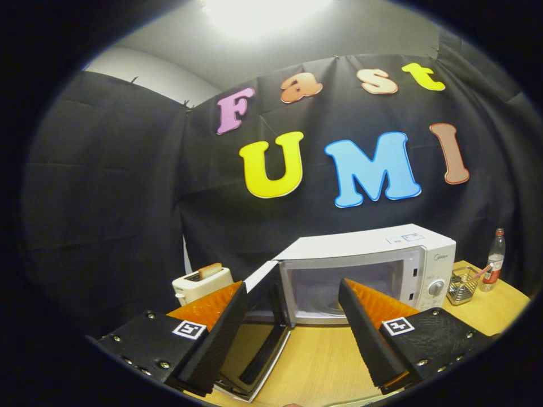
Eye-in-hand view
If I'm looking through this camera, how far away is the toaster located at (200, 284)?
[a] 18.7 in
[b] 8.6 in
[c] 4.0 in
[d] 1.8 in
[a] 18.7 in
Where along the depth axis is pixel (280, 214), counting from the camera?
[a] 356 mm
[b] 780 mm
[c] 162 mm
[b] 780 mm
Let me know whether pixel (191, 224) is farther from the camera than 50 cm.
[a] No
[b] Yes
[b] Yes
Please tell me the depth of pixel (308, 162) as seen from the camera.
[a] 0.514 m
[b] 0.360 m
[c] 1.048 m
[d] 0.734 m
[d] 0.734 m
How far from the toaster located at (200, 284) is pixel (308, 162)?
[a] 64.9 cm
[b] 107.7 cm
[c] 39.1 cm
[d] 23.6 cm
[a] 64.9 cm
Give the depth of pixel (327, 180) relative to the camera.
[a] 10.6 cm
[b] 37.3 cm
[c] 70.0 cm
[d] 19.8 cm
[c] 70.0 cm
